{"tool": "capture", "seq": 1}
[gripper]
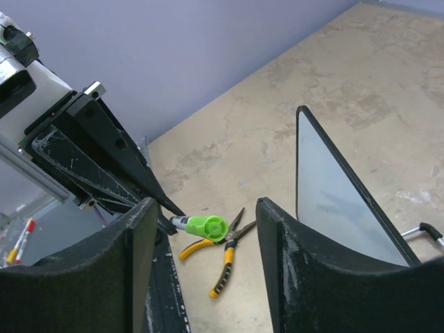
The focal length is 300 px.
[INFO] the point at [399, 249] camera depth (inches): 7
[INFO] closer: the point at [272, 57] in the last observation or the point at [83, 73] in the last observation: point at [83, 73] in the last observation
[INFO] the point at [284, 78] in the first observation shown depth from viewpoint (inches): 30
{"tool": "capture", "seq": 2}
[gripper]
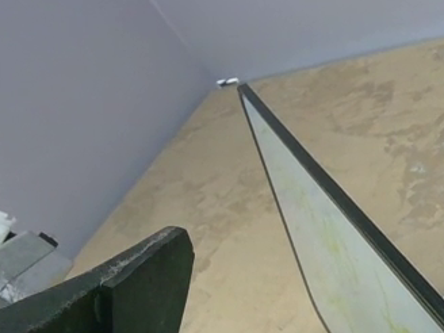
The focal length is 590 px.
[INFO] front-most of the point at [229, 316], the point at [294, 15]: point at [229, 316]
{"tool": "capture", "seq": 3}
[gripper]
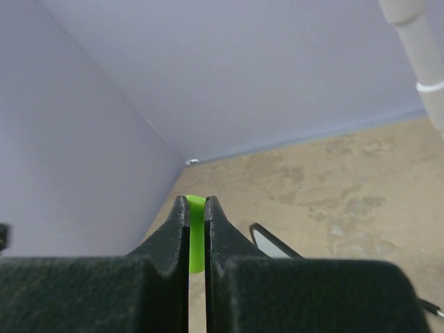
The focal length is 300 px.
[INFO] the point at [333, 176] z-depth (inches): 23
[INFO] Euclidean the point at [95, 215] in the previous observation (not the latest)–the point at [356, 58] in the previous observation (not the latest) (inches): 18
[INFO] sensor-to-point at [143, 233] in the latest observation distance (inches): 34
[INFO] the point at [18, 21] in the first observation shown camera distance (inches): 25
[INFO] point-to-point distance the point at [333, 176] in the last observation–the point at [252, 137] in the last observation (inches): 11
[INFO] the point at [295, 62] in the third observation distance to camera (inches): 24
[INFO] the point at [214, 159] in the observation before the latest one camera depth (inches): 35
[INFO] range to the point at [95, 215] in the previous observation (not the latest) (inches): 38
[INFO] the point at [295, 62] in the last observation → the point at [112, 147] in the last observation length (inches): 21
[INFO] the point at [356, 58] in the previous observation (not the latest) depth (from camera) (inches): 33
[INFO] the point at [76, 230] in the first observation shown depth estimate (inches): 30
